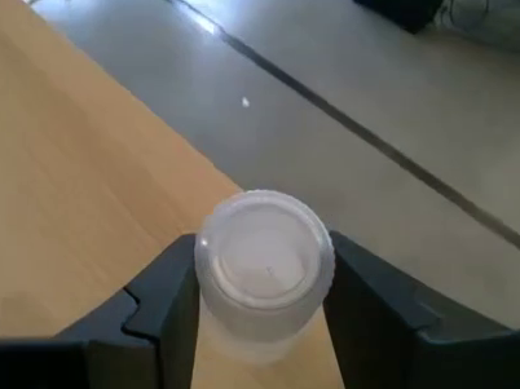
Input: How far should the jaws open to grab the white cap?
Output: The white cap is approximately 0.03 m in width.
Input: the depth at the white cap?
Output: The scene depth at the white cap is 0.09 m.
